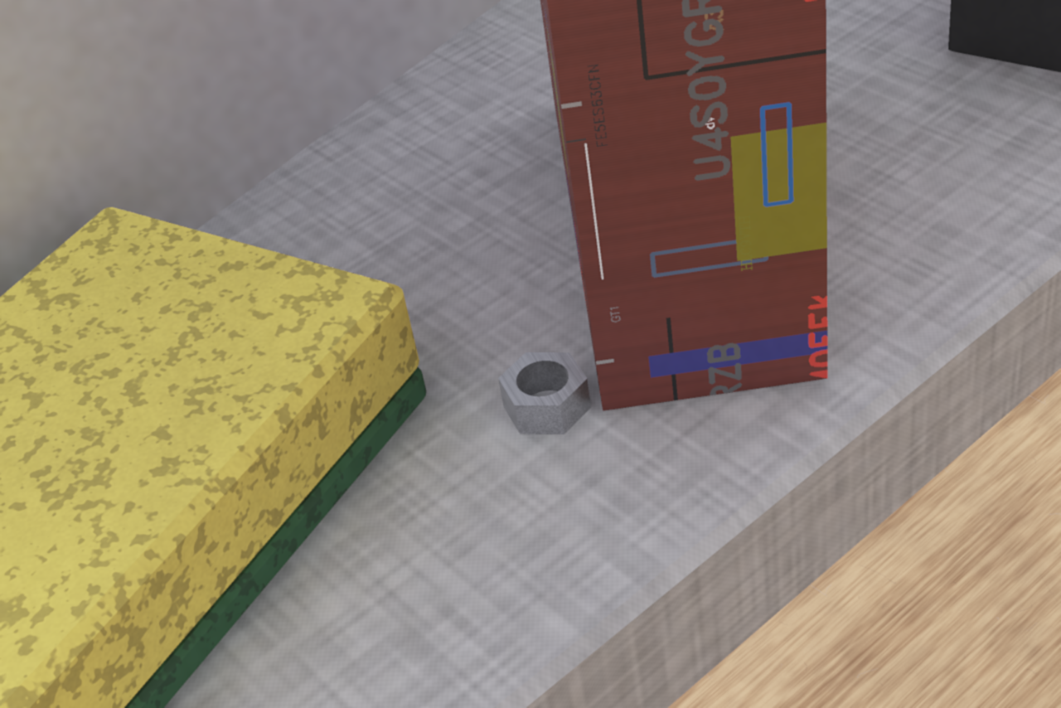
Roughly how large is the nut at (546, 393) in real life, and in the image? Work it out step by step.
Real size ≈ 1.4 cm
Opposite edges: (501, 393), (588, 393)
Size in the image = 588 - 501 = 87 px
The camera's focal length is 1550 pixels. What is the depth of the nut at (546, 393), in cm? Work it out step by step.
Depth = focal length × real size / size in the image = 1550 × 1.4 / 87 = 24.9 cm
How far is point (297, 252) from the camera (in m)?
0.30
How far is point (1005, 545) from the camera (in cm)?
137.7
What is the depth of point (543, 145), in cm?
31.7
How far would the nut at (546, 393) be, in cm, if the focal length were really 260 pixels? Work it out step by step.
Depth = focal length × real size / size in the image = 260 × 1.4 / 87 = 4.2 cm
